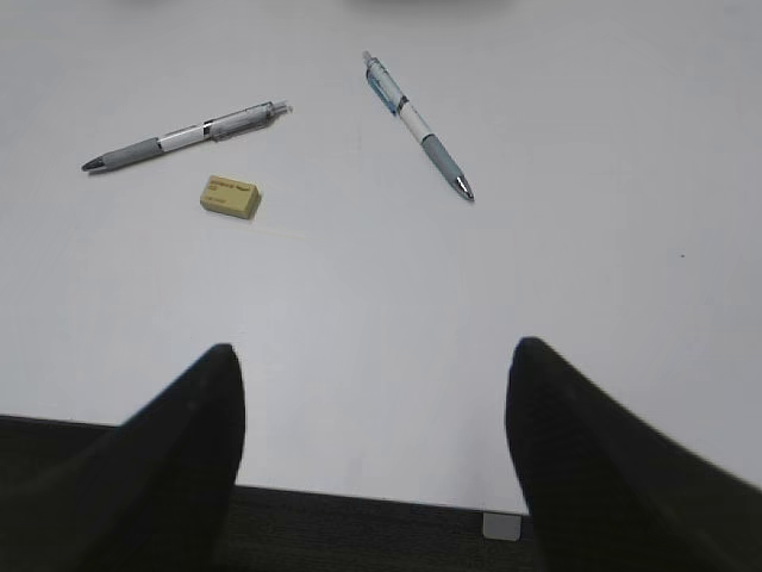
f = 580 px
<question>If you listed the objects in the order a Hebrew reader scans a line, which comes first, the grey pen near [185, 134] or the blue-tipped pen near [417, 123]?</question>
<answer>the blue-tipped pen</answer>
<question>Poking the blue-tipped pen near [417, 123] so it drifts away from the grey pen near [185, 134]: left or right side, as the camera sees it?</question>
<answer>left</answer>
